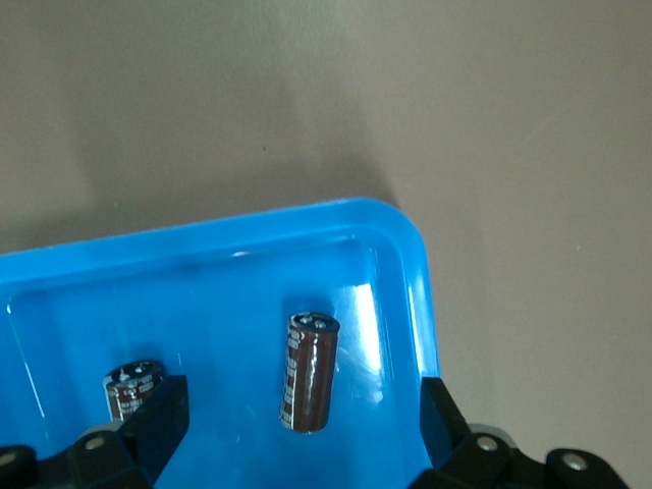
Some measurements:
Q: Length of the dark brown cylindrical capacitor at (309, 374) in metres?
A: 0.068 m
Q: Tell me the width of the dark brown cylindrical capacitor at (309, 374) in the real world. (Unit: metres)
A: 0.026 m
